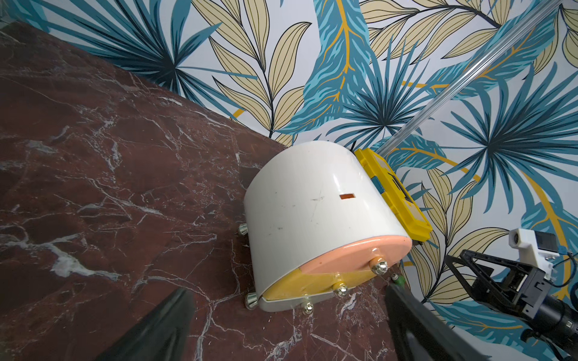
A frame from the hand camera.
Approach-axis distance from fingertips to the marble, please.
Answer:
26.5 cm
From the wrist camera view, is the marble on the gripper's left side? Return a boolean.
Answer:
true
